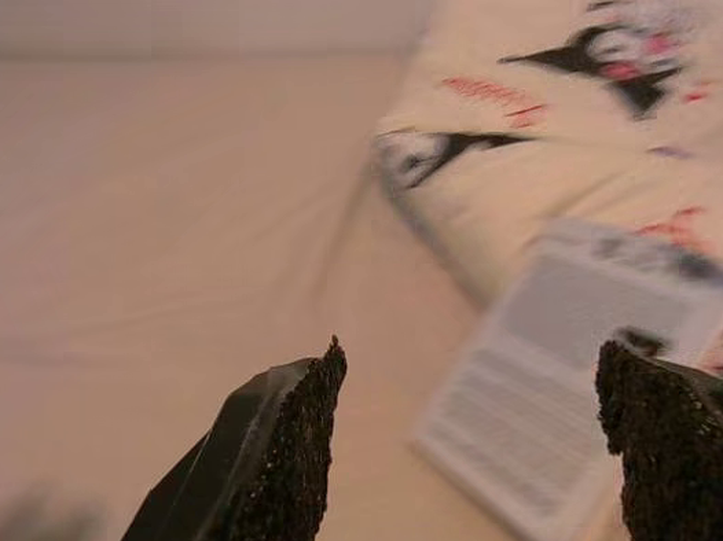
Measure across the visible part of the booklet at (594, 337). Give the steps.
Real span ≈ 19.4 cm
Edge pixels: (492, 509), (654, 238)
Span in the image = √((654 − 492)² + (509 − 238)²) = 316 px
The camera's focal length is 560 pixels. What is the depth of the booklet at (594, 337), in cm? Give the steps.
Depth = focal length × real span ÷ span in the image = 560 × 19.4 ÷ 316 = 34.4 cm
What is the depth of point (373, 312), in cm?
47.3
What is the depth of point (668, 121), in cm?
57.1
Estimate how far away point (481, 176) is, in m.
0.434
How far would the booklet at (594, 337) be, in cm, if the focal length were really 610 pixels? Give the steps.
Depth = focal length × real span ÷ span in the image = 610 × 19.4 ÷ 316 = 37.4 cm
